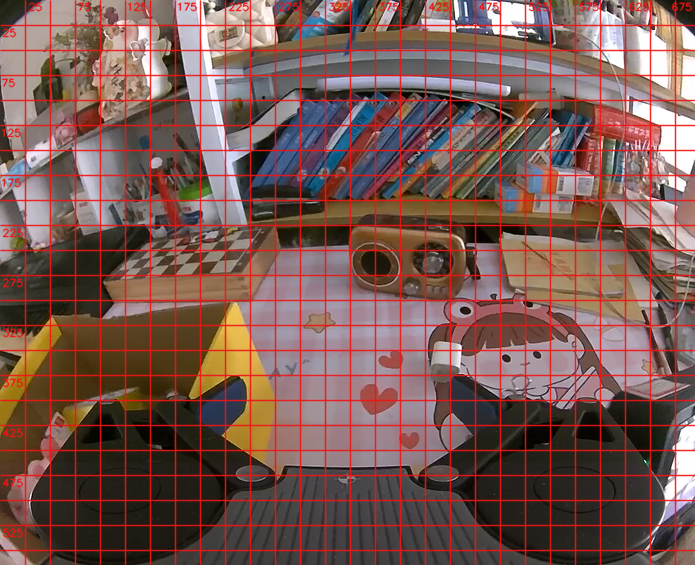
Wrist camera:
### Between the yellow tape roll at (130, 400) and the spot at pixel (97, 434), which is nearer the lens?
spot at pixel (97, 434)

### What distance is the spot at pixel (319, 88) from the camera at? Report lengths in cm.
41.4

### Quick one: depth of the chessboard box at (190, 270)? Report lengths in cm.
41.5

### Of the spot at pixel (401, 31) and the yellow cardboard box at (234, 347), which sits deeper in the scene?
spot at pixel (401, 31)

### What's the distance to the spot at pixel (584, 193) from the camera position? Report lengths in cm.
43.9

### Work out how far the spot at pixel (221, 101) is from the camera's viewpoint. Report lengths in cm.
47.4

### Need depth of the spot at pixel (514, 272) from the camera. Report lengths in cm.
39.8

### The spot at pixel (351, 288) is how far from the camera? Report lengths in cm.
41.9

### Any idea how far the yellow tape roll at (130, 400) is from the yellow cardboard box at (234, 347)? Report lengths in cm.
12.1

